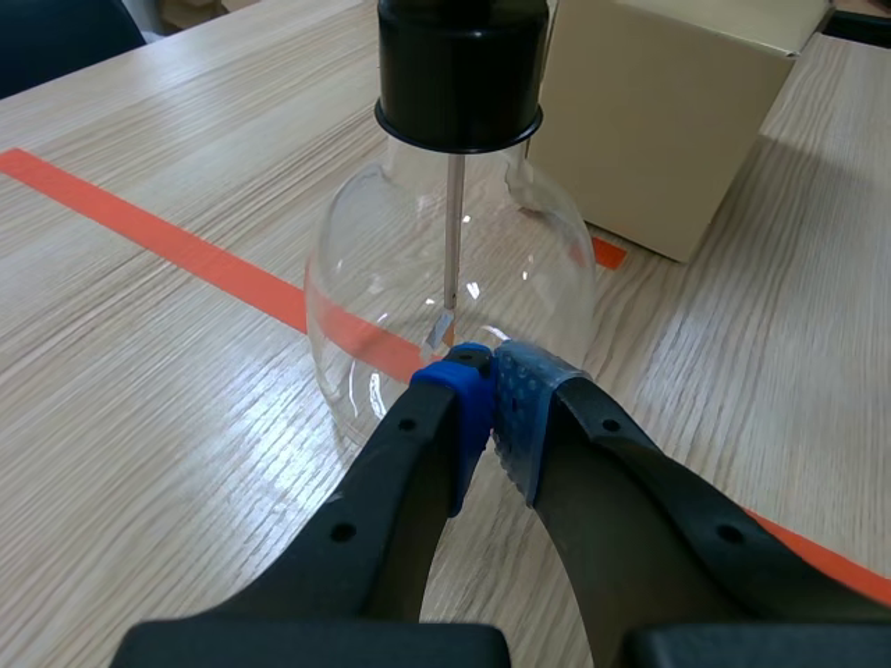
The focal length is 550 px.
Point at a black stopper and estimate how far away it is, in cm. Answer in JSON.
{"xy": [462, 61], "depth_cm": 10.7}
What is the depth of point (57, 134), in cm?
31.8
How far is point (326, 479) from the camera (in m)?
0.188
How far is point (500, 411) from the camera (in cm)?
12.1
